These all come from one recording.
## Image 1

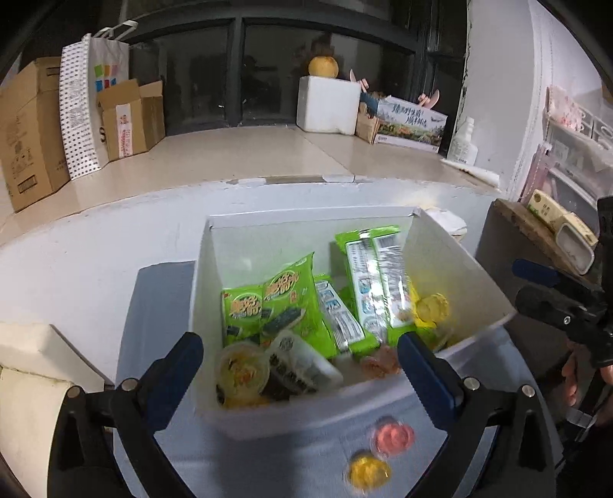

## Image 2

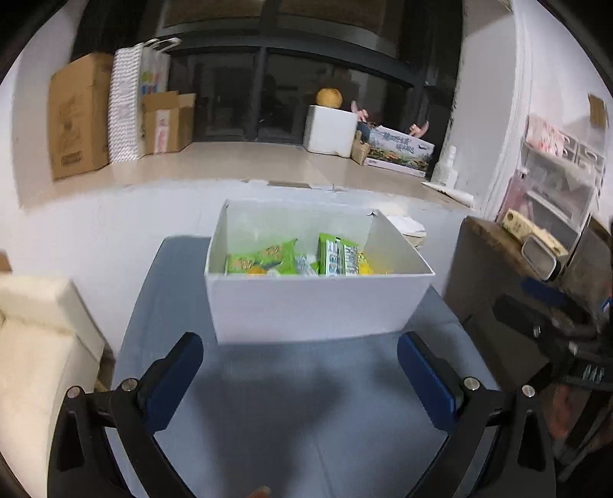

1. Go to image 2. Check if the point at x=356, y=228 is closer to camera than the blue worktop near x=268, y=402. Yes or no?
No
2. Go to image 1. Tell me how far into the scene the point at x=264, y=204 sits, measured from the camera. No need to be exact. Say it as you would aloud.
Three hundred thirty-four millimetres
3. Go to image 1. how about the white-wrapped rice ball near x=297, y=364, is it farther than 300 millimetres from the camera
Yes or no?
No
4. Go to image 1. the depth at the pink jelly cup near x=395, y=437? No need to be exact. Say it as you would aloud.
One hundred seventy-eight millimetres
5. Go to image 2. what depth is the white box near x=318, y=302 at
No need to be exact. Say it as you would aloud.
Two hundred fifty-seven millimetres
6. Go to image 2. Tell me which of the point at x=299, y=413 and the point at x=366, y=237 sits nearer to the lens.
The point at x=299, y=413
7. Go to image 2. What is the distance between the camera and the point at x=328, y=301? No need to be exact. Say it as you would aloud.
Two hundred fifty-nine millimetres
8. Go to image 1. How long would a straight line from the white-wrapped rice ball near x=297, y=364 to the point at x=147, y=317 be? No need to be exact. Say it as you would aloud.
Two hundred twenty-four millimetres
